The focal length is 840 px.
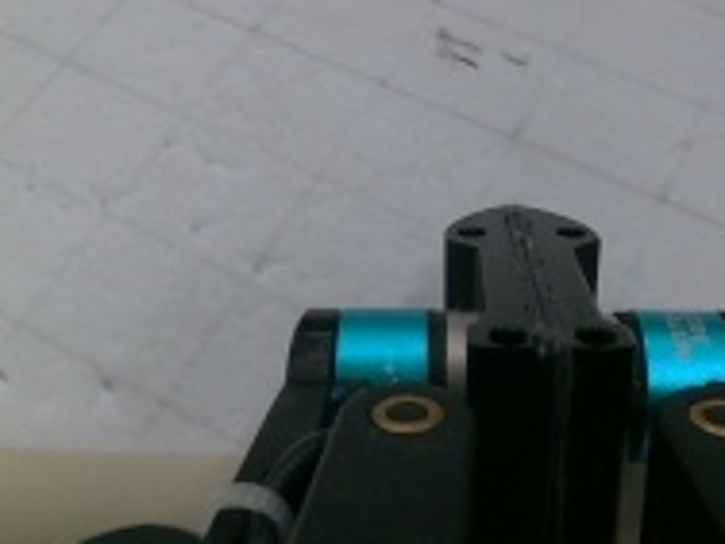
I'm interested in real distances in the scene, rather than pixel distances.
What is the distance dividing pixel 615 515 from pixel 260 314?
57mm

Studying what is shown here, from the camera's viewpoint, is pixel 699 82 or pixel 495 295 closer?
pixel 495 295

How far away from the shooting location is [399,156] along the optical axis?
4.93 inches

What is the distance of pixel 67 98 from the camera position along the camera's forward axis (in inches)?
5.28

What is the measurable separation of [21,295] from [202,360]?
0.091 ft

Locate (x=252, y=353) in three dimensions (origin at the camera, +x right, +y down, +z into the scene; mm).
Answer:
(-14, 11, 113)

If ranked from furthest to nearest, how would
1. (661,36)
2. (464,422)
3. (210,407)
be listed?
(661,36)
(210,407)
(464,422)

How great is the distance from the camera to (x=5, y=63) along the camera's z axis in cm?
13.8

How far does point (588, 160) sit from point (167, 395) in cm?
6.8

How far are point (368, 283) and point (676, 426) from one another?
0.057m

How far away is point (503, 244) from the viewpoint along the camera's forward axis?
3.40 inches

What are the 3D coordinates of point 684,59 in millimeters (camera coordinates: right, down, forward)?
(52, -34, 130)

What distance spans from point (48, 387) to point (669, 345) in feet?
0.258

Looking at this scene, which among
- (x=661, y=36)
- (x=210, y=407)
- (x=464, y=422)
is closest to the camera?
(x=464, y=422)

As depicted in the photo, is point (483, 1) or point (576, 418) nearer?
point (576, 418)

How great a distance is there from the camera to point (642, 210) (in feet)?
0.389

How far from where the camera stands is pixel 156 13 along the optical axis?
5.56 inches

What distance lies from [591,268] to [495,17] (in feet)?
0.210

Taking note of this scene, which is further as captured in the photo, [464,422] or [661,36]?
[661,36]

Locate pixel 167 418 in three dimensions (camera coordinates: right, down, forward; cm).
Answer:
(-2.4, 1.8, 10.9)

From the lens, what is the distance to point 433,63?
13.3 centimetres

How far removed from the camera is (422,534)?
0.055 metres

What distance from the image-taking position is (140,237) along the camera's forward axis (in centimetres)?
12.2
